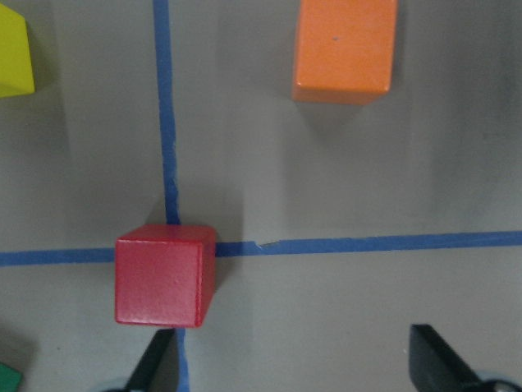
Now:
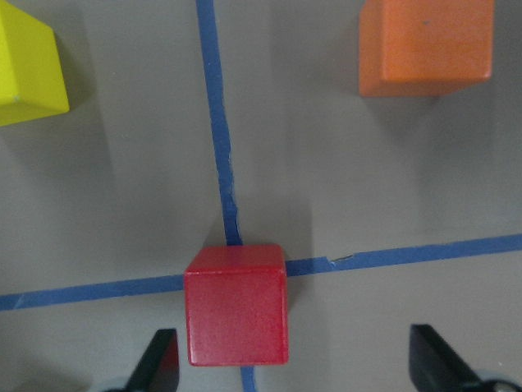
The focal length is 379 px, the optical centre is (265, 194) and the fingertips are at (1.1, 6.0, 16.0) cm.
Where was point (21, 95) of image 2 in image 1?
out of view
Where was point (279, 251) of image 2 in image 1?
[212, 232]
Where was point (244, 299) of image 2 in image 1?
[168, 268]
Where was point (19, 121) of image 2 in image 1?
out of view
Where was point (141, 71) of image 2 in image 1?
[100, 62]
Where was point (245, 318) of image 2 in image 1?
[167, 285]
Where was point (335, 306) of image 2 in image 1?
[259, 287]
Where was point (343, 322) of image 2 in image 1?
[265, 301]
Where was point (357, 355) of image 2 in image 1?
[277, 332]
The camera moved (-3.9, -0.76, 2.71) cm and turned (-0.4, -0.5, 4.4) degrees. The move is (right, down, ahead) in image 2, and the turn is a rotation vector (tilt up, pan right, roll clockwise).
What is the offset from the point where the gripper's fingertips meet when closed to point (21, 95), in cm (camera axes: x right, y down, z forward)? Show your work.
Match in image 1: out of view, so can't triangulate
Depth by eye: about 17.7 cm
Right of the camera = (x - centre x) * depth / focal length = (21 - 265) * 17.7 / 379 = -11.4 cm
Down from the camera = (y - centre y) * depth / focal length = (95 - 194) * 17.7 / 379 = -4.6 cm
Offset = (right, down, depth) - fingertips = (-11.4, -4.6, 17.7) - (1.1, 6.0, 16.0) = (-12.5, -10.6, 1.7) cm
Between the fingers? no
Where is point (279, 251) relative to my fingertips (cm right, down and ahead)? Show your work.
Match in image 1: (212, 232)
Lens distortion: small
Corrected for the turn = (212, 232) rotated by (0.4, 0.5, -4.4) degrees = (218, 233)
Shift in x = 218 - 279 = -61 px
Pixels from centre = 218 - 265 = -47 px
Depth = (focal length * move right - pixels from centre * move ahead) / shift = (379 * (-3.9) - (-47) * 2.71) / (-61) = (-1478.1 - (-127.37)) / (-61) = -1350.73 / (-61) = 22.1 cm
Right of the camera = (x - centre x) * depth / focal length = (279 - 265) * 22.1 / 379 = 0.8 cm
Down from the camera = (y - centre y) * depth / focal length = (251 - 194) * 22.1 / 379 = 3.3 cm
Offset = (right, down, depth) - fingertips = (0.8, 3.3, 22.1) - (1.1, 6.0, 16.0) = (-0.3, -2.7, 6.1) cm
Between the fingers? no
